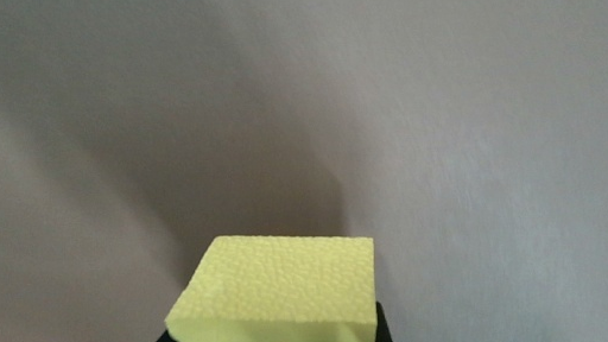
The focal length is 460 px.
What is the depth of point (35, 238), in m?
0.208
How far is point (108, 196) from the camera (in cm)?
20.1
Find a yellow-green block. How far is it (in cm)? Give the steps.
Position in the image: (273, 321)
Opposite edges: (178, 340), (373, 340)
Span in pixels = 373 - 178 = 195 px
Actual span ~ 5.2 cm
Distance = focal length * actual span / span in pixels = 460 * 5.2 / 195 = 12.3 cm
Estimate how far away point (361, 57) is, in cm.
18.1
